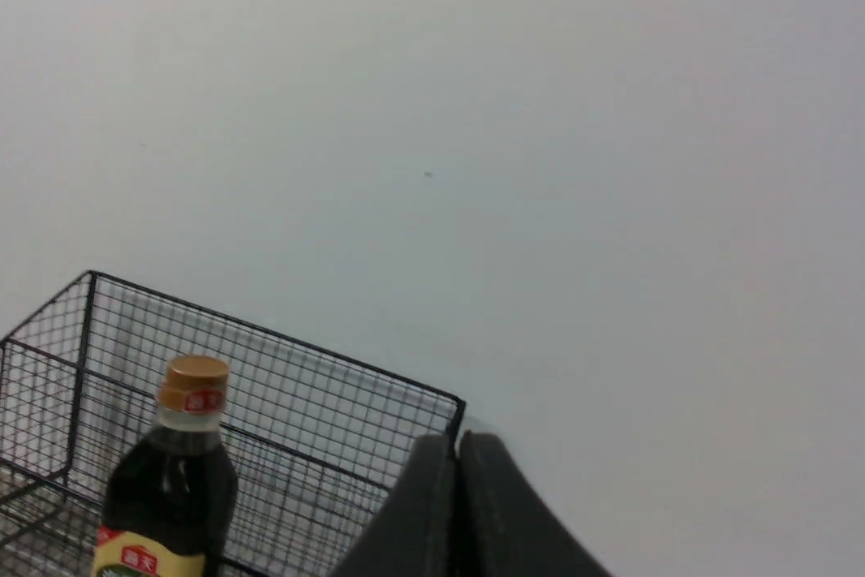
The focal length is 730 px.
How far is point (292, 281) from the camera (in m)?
0.613
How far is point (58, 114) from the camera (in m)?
0.658
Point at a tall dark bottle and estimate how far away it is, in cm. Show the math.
Pixel: (171, 490)
Endpoints: (121, 461), (236, 482)
Size in pixels = √((236 − 121)² + (482 − 461)²) = 117 px
True size ≈ 6.3 cm
Depth = focal length × true size / size in pixels = 730 × 6.3 / 117 = 39.3 cm
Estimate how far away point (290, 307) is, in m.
0.619
